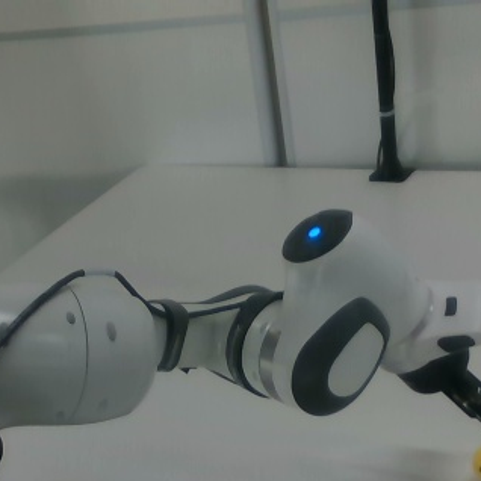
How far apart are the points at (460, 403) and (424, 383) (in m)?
0.060
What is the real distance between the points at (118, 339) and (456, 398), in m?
0.436
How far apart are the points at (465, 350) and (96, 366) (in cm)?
43.1
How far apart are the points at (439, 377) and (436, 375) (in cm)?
0.4
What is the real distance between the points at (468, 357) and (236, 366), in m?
0.242
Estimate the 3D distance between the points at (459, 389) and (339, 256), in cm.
23.1
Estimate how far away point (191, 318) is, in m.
0.849
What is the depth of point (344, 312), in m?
0.800
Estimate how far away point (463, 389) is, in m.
0.931
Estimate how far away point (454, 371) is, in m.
0.912
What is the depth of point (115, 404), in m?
0.681
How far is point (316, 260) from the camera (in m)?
0.790
